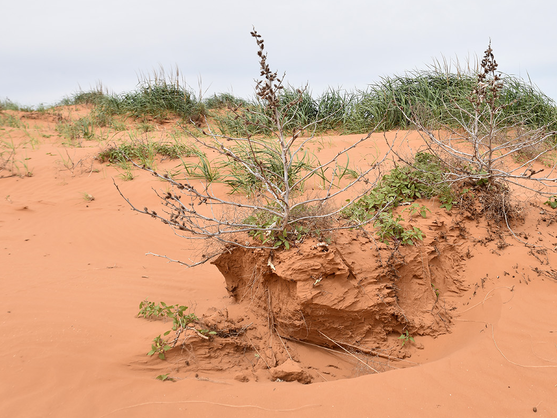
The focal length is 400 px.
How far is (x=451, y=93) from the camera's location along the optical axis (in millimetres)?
8958

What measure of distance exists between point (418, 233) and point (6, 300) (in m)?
3.43

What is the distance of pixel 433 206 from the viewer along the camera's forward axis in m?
3.76

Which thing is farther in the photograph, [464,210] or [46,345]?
[464,210]

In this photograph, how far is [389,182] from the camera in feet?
12.9

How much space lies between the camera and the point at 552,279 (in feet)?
10.1

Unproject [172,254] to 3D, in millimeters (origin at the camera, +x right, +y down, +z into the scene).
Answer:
(-1301, 558, 5000)

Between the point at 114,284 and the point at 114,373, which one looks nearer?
the point at 114,373

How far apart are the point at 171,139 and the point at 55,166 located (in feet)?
7.72

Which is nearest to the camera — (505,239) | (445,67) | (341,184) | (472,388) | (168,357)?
(472,388)

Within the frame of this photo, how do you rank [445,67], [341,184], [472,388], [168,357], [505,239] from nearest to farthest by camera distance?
[472,388] < [168,357] < [505,239] < [341,184] < [445,67]

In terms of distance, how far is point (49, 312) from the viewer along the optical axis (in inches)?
129

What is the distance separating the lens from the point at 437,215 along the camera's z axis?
11.9ft

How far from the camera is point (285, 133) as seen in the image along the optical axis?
377 inches

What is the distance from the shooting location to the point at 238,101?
13.1 m

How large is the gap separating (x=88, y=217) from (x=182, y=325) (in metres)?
3.73

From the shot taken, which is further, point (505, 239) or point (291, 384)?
point (505, 239)

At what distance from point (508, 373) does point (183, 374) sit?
2029mm

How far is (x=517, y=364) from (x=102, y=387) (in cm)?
253

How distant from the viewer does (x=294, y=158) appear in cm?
737

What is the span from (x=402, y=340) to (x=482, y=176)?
5.40 feet

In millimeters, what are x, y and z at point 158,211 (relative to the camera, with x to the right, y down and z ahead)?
(-1793, 39, 6085)

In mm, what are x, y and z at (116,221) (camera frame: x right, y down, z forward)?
(-2316, 181, 5858)
